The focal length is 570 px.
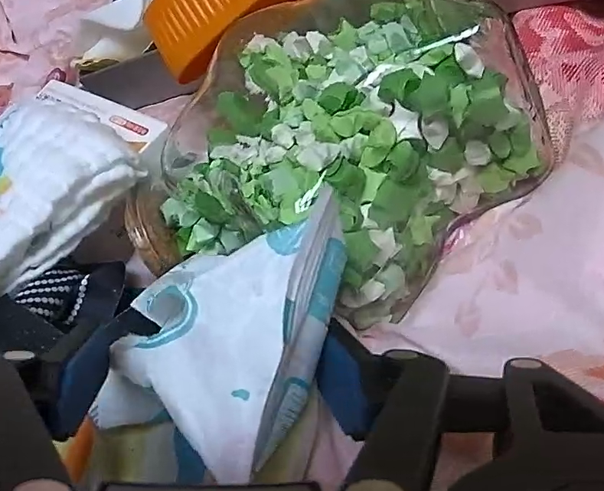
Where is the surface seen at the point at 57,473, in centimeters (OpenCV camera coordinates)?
(-2.8, 2.8, 6.0)

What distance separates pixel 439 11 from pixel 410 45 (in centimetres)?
1.7

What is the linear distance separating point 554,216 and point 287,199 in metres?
0.090

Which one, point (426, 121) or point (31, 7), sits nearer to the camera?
point (426, 121)

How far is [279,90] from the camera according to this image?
0.721ft

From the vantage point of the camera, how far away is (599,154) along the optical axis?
170 millimetres

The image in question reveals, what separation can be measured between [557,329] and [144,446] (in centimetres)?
13.0

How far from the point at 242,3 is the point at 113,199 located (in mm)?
105

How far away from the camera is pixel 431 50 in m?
0.189

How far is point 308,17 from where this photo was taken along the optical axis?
234 millimetres

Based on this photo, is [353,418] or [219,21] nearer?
[353,418]

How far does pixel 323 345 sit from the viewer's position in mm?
128

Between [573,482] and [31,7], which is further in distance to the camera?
[31,7]

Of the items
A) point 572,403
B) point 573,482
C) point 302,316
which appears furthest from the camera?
point 302,316

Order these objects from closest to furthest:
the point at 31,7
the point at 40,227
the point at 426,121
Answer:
1. the point at 426,121
2. the point at 40,227
3. the point at 31,7

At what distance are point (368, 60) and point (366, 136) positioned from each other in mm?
38

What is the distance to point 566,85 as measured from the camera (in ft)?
0.646

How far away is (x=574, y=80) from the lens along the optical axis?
0.196m

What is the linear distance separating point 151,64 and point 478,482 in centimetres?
29.3

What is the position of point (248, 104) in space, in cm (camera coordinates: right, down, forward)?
(-2.2, -5.9, 23.2)

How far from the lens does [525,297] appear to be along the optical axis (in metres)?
0.163

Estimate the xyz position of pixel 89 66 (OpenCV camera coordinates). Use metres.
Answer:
(-0.128, -0.109, 0.318)

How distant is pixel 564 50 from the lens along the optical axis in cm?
21.0
